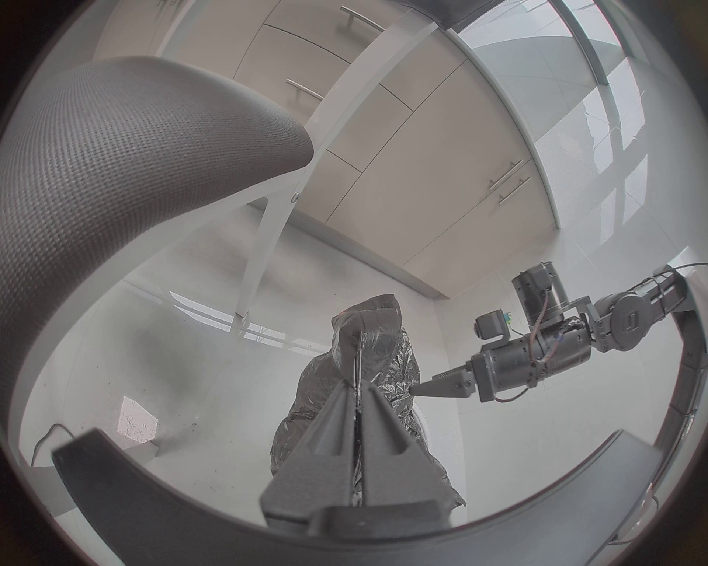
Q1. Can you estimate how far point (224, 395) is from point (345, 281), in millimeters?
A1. Close to 541mm.

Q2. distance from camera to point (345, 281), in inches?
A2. Somewhere near 29.1in.

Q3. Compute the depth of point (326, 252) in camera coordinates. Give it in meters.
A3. Somewhere near 0.762m.

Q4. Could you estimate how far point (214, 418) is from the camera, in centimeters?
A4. Maybe 27.6cm.

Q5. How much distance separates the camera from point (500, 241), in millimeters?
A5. 687mm from the camera.

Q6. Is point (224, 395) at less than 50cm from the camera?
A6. yes

